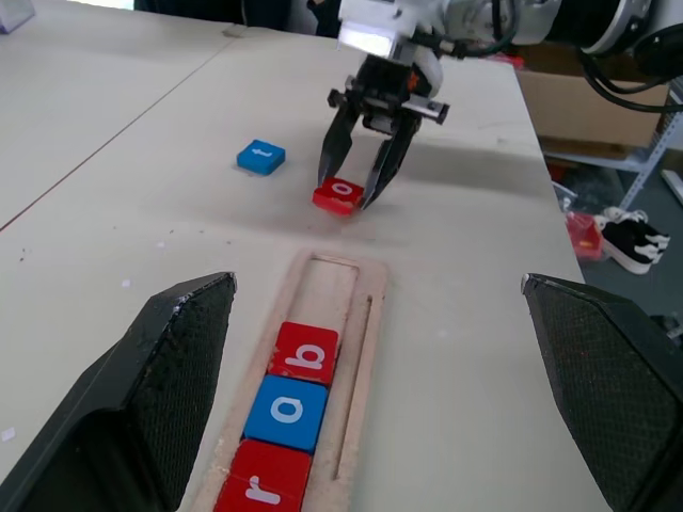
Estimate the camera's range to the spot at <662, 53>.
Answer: ~28.7 centimetres.
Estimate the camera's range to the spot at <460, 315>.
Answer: ~24.0 centimetres.
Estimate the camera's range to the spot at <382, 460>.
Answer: ~17.5 centimetres.
